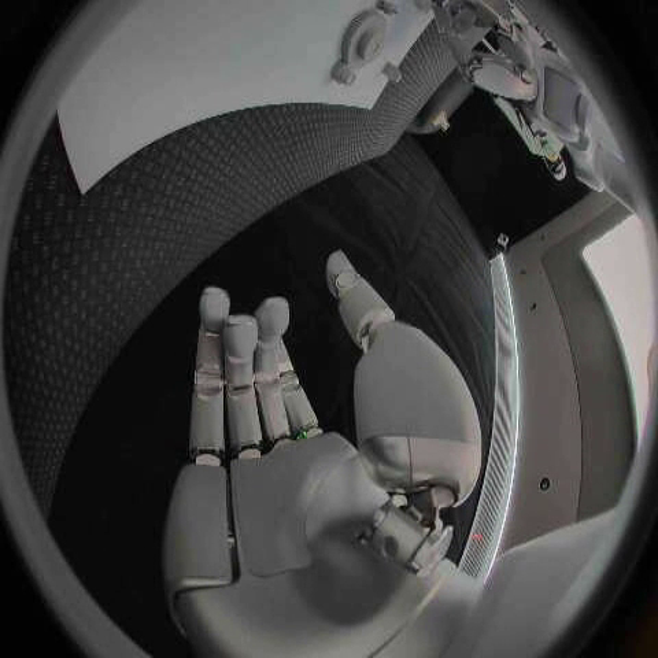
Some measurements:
the surface at (198, 165) observed depth (metres): 0.109
the surface at (357, 139) range from camera (metres): 0.308
the surface at (232, 228) depth (metres): 0.213
depth reading for the surface at (468, 296) (metres): 1.222
the surface at (193, 196) depth from viewpoint (metres): 0.127
